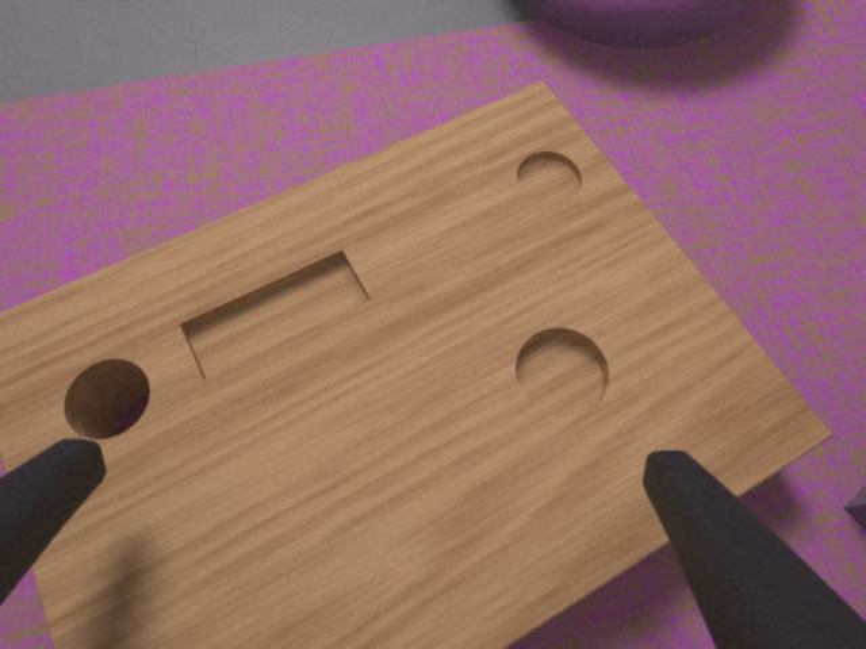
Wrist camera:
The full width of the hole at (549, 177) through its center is 0.7 in.
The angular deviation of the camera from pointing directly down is 23°.
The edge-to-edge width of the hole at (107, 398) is 0.8 in.
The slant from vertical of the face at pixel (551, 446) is 90°.
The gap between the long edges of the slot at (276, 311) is 0.6 in.
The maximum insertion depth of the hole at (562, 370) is 0.2 in.
